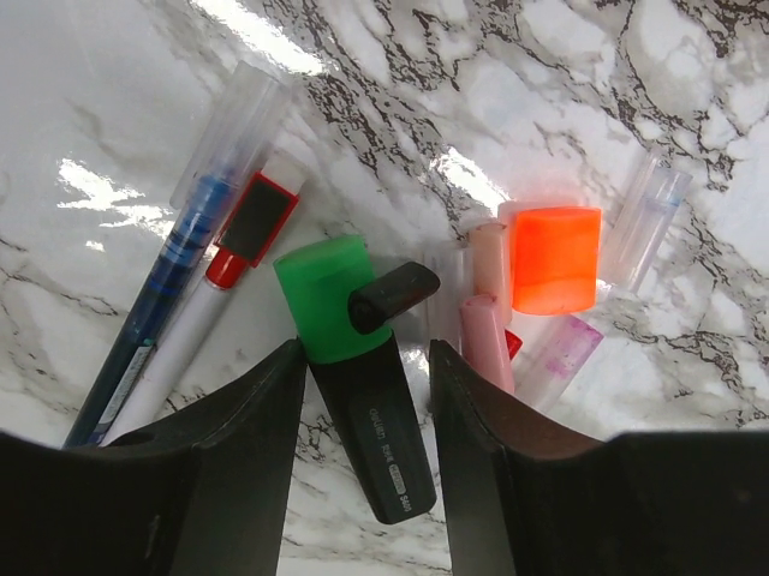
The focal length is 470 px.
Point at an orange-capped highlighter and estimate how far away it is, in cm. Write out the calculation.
Position in the image: (554, 240)
Edge pixels: (555, 208), (555, 313)
Size in the image = 313 − 208 = 105 px
Actual size ≈ 3.2 cm
Distance = focal length × actual size / size in the image = 470 × 3.2 / 105 = 14.3 cm
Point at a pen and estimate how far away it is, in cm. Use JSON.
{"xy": [244, 120], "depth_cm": 12.3}
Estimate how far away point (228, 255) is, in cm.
12.9
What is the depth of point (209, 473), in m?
0.072
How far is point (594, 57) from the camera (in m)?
0.134
